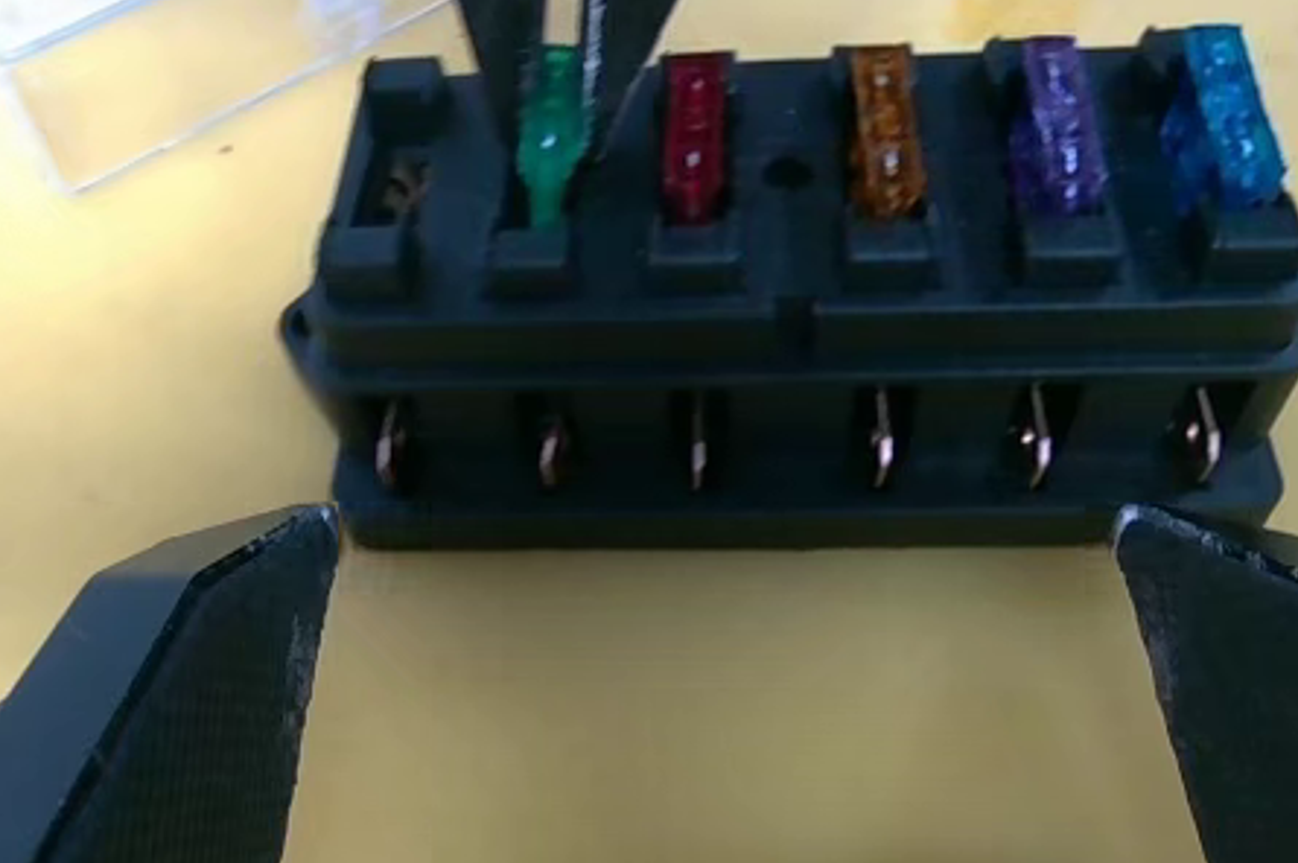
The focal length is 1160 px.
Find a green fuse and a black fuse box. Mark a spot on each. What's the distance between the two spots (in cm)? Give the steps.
Green fuse: pixel (549, 150), depth ≈ 11.1 cm
Black fuse box: pixel (797, 368), depth ≈ 11.2 cm
Offset across the image ≈ 3.2 cm
Depth offset = 11.2 - 11.1 = 0.1 cm
Distance = sqrt(offset across the image^2 + depth offset^2) = sqrt(3.2^2 + 0.1^2) = 3.2 cm
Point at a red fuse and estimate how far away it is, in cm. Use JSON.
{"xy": [692, 77], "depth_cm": 11.7}
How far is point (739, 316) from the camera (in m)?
0.11
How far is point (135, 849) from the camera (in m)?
0.06
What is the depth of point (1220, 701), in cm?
8.5
